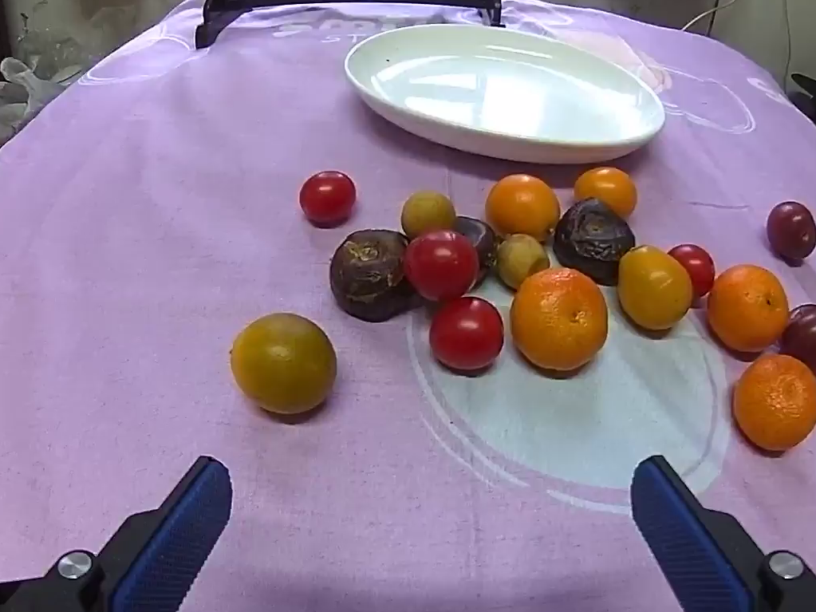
Question: Placing cropped thumbnails of the yellow-green fruit near (282, 362) and the mandarin near (558, 318) side by side in their original left-to-right order, which would be at the left end, the yellow-green fruit near (282, 362) or the mandarin near (558, 318)?
Answer: the yellow-green fruit

Question: Suppose the picture is mirrored left-to-right. Is the mandarin near (558, 318) then to the left or right of the yellow-green fruit near (282, 362)?
Answer: left

